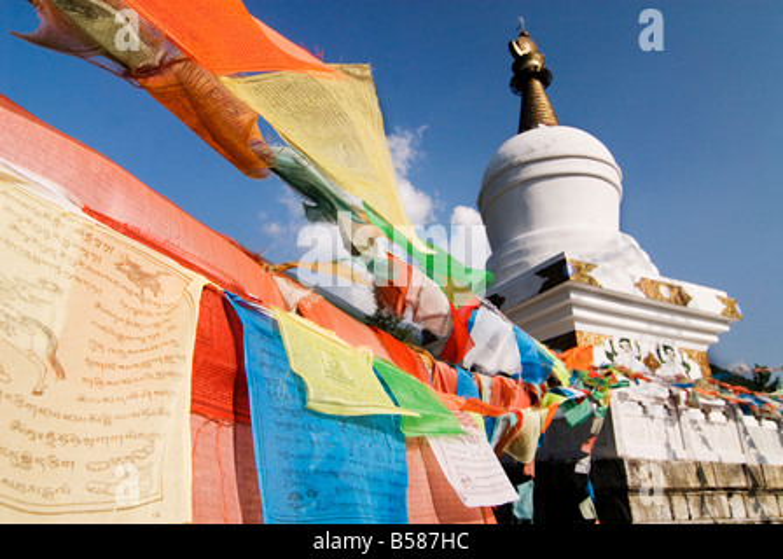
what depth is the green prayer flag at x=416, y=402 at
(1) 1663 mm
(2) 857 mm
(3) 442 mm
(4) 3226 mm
(1)

